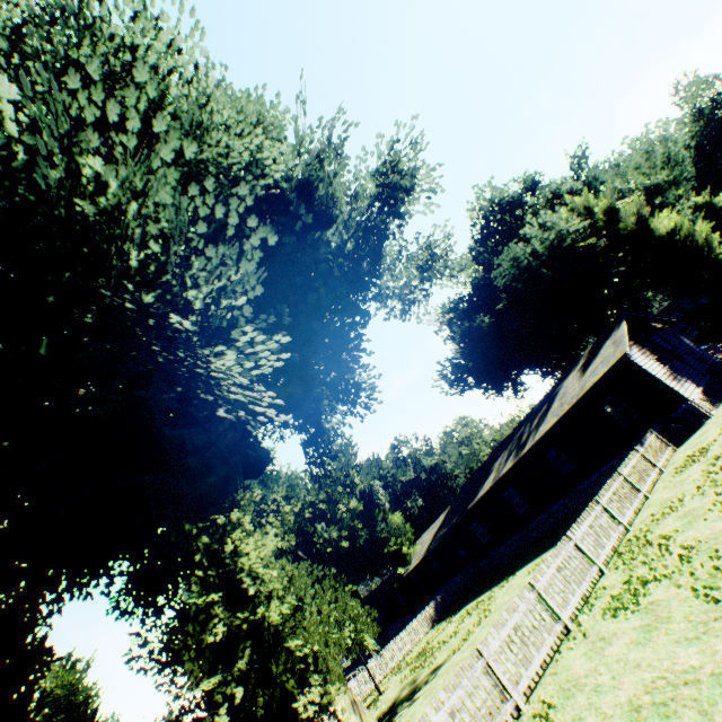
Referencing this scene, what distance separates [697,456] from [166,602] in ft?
93.3

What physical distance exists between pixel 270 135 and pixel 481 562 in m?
33.4

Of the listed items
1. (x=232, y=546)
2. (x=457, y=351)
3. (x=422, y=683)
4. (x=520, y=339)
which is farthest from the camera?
(x=457, y=351)

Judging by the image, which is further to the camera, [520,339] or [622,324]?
[520,339]

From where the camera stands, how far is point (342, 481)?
4841 centimetres

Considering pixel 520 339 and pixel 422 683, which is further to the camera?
pixel 520 339

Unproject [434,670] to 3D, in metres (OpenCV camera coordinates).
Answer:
(3.36, 14.10, 16.44)

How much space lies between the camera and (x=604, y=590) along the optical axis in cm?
948

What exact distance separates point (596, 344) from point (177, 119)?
2665 cm

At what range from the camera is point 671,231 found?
77.0ft

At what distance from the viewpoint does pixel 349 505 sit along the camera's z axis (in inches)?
1799

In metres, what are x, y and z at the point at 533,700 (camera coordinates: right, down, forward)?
(3.57, 7.04, 7.50)

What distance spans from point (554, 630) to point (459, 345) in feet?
100

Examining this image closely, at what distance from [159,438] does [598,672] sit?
1555 centimetres

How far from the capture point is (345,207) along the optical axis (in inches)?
960

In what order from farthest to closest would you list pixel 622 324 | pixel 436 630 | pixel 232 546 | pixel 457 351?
1. pixel 457 351
2. pixel 436 630
3. pixel 622 324
4. pixel 232 546

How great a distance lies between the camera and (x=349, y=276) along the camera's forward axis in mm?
23250

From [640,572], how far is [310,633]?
8090mm

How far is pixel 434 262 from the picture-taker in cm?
2495

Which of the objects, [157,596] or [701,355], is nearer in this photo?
[157,596]

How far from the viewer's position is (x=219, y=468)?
15586 millimetres

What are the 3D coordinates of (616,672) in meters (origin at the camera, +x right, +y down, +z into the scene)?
(4.37, 5.33, 6.17)

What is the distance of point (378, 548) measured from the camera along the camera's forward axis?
45.0m
